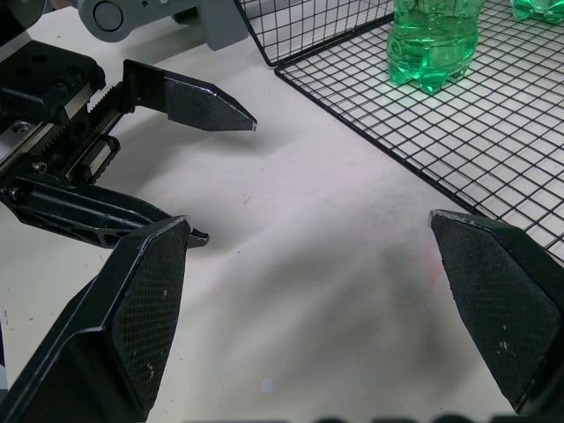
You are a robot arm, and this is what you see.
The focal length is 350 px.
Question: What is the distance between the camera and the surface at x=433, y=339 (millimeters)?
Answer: I'd estimate 141 millimeters.

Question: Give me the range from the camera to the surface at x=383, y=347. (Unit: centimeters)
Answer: Roughly 14.2 centimeters.

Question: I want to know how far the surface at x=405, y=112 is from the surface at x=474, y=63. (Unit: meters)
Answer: My estimate is 0.081 meters.

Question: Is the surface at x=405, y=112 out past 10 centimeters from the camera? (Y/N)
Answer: Y.

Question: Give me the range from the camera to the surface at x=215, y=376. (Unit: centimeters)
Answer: The depth is 14.3 centimeters.

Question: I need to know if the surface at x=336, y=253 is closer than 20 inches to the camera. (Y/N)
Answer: Y.

